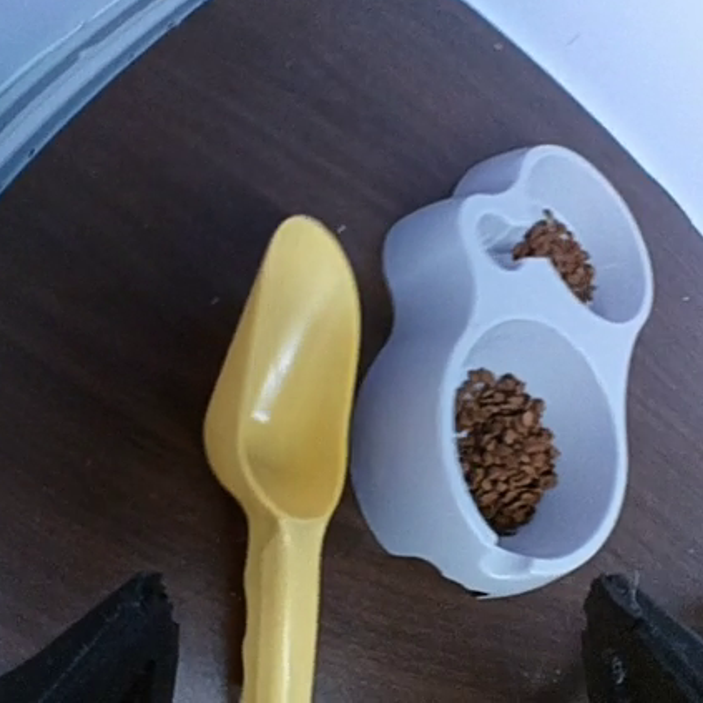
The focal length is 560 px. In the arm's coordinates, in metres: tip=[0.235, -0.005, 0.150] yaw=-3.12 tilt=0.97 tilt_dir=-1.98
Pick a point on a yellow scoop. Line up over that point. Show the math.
Yellow scoop: at (286, 388)
Where the gripper would land: (198, 572)
Gap right in the picture ≈ 0.019 m
Gap up in the picture ≈ 0.073 m
Picture right, in the arm's axes = (cos(yaw), sin(yaw)) = (cos(-3.12), sin(-3.12)) = (-1.000, -0.022)
Picture up, in the arm's axes = (-sin(yaw), cos(yaw)) = (0.022, -1.000)
Move = gap right × picture right + gap up × picture up = 0.019 × (-1.000, -0.022) + 0.073 × (0.022, -1.000) = (-0.017, -0.073) m
New position = tip + move = (0.235, -0.005) + (-0.017, -0.073) = (0.218, -0.078) m
Length of the move = √((-0.017)² + (-0.073)²) = 0.075 m
Already lined up (within 0.02 m)? 0.075 ≥ 0.02, so no
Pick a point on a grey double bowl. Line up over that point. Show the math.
Grey double bowl: at (403, 406)
Where the gripper would land: (198, 572)
Gap right in the picture ≈ 0.079 m
Gap up in the picture ≈ 0.077 m
Picture right, in the arm's axes = (cos(yaw), sin(yaw)) = (cos(-3.12), sin(-3.12)) = (-1.000, -0.022)
Picture up, in the arm's axes = (-sin(yaw), cos(yaw)) = (0.022, -1.000)
Move = gap right × picture right + gap up × picture up = 0.079 × (-1.000, -0.022) + 0.077 × (0.022, -1.000) = (-0.077, -0.079) m
New position = tip + move = (0.235, -0.005) + (-0.077, -0.079) = (0.158, -0.084) m
Length of the move = √((-0.077)² + (-0.079)²) = 0.110 m
Already lined up (within 0.02 m)? 0.110 ≥ 0.02, so no
